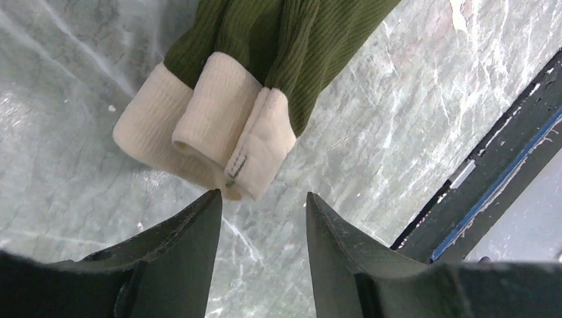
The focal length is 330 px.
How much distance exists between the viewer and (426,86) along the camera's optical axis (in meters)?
0.215

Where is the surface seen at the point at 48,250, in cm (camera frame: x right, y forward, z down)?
(-10.8, 14.8, 4.2)

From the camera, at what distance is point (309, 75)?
143mm

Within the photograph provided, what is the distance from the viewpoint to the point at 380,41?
181 mm

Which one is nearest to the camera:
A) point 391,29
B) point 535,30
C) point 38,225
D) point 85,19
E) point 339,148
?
point 85,19

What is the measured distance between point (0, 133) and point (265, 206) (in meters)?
0.129

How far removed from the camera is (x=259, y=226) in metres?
0.202

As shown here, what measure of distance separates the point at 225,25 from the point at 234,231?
0.394ft

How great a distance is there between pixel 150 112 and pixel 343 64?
92mm

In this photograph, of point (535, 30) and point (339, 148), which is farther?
point (535, 30)

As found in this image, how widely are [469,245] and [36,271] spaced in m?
0.392

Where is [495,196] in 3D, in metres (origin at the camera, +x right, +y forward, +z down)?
(0.211, 0.321, 0.037)

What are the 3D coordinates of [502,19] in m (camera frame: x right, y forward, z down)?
(0.149, 0.219, -0.094)

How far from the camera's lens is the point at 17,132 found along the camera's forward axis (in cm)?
12.2

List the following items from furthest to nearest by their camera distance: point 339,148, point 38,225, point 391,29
point 339,148
point 391,29
point 38,225

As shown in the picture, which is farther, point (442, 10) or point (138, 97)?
point (442, 10)

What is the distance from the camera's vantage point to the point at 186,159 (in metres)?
0.132

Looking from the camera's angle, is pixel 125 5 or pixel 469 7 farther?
pixel 469 7

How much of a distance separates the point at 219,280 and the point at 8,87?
15.1 centimetres

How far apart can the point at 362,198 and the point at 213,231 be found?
0.447 ft

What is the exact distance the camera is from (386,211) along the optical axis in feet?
0.846

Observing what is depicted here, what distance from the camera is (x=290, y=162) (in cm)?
19.0

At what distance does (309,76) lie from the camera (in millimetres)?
143
